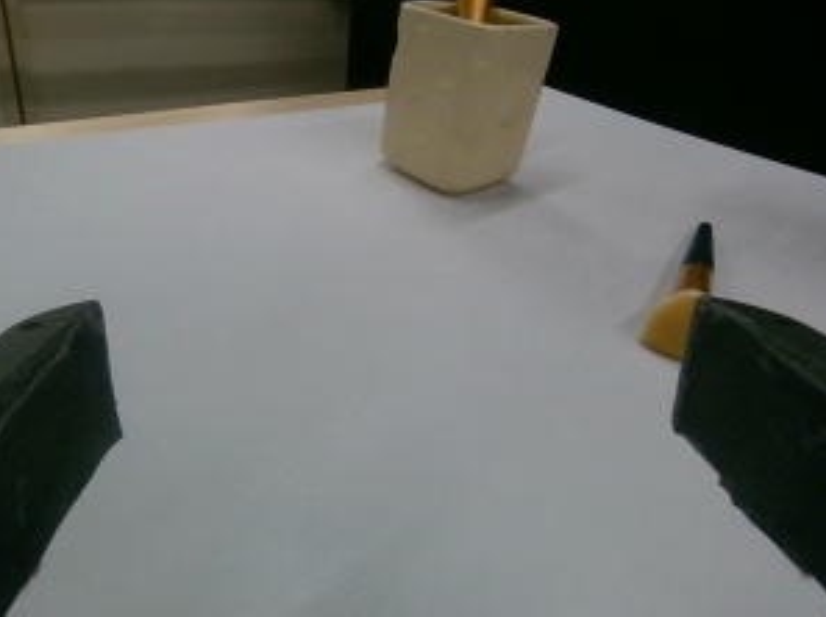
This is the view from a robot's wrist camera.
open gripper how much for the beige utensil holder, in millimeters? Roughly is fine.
99

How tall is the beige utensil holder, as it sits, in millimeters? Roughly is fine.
108

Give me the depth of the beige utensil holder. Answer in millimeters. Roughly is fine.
366

